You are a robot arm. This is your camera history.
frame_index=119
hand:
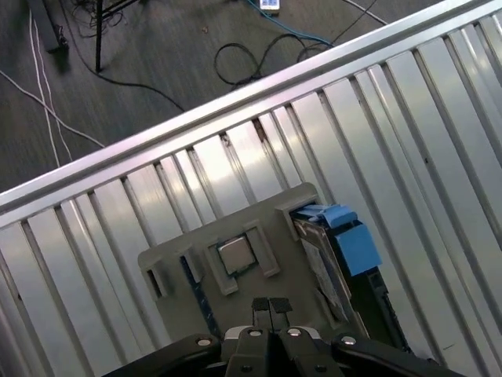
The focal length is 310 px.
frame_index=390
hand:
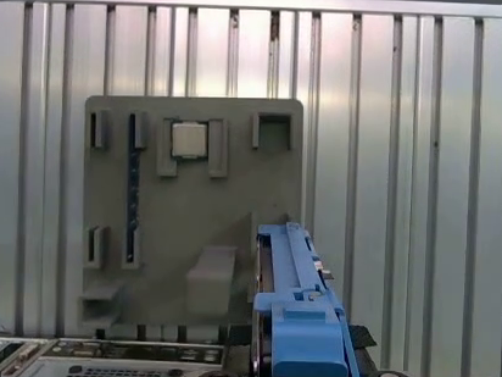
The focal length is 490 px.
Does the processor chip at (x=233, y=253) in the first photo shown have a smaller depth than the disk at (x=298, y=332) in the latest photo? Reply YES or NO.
NO.
